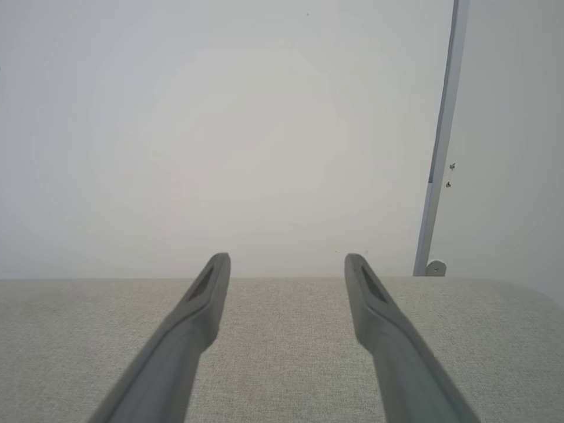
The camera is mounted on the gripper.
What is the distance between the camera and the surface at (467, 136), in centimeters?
Around 52 centimeters.
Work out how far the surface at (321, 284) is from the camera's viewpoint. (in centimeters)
Maybe 40 centimeters.
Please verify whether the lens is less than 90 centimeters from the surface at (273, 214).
Yes.
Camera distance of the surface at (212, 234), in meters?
0.55 meters.
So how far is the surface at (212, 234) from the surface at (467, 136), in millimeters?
They're about 510 millimeters apart.
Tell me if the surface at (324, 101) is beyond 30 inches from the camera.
No.
